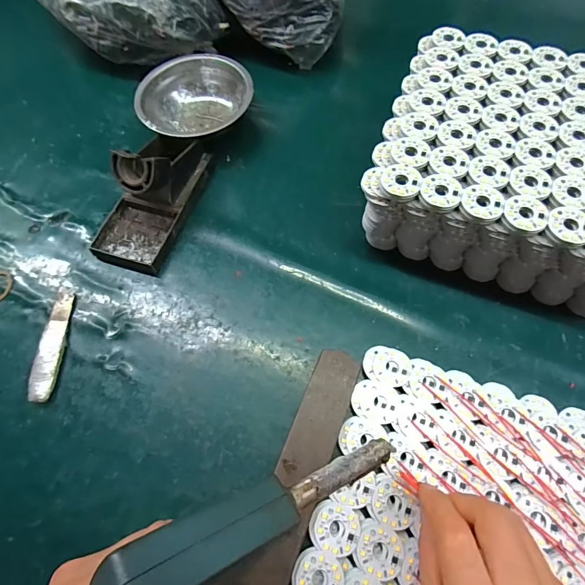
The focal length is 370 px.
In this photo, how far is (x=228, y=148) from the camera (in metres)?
0.422

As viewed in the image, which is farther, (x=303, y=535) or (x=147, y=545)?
(x=303, y=535)

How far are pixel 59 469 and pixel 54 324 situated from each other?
0.123 meters

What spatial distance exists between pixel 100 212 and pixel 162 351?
17.6cm

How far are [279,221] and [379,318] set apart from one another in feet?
0.462

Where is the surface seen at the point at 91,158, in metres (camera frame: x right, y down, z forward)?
(-0.229, -0.152, 0.421)

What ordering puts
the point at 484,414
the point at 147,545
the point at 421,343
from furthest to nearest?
1. the point at 421,343
2. the point at 484,414
3. the point at 147,545

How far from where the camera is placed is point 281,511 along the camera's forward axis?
0.171 metres

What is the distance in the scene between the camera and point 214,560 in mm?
147

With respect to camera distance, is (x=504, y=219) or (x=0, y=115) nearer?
(x=504, y=219)

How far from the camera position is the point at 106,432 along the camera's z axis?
296 mm

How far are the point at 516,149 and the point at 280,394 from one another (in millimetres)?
274

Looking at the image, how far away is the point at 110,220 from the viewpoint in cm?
37.4

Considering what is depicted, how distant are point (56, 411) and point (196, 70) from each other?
394 millimetres

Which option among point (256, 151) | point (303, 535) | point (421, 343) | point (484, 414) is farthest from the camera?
point (256, 151)

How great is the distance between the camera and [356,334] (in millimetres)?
326

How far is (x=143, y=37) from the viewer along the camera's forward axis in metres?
0.438

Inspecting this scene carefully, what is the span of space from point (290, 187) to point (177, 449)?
0.895ft

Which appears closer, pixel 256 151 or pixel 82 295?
pixel 82 295

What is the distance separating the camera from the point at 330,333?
0.327 meters

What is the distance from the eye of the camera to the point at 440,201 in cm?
27.8

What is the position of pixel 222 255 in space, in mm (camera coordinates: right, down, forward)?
(-69, -36, 364)

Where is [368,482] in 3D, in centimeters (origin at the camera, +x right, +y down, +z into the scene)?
(5.5, 13.7, 26.8)
